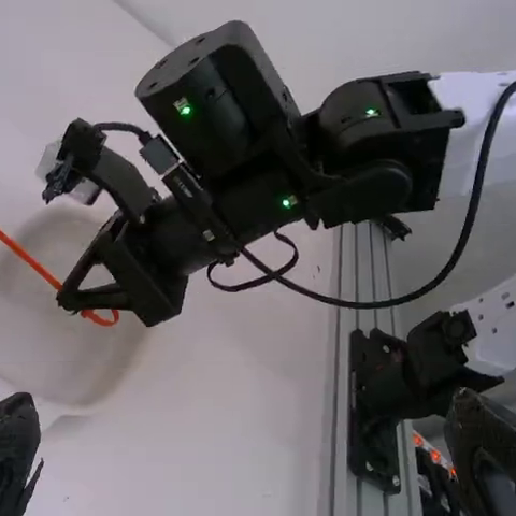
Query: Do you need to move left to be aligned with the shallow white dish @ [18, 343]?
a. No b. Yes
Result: b.
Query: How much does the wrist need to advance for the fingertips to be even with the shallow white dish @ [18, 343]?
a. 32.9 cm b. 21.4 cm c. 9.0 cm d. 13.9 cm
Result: b.
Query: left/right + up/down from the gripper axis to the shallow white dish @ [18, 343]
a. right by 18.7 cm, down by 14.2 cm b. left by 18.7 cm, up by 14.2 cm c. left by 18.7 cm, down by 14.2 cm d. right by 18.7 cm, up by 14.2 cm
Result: c.
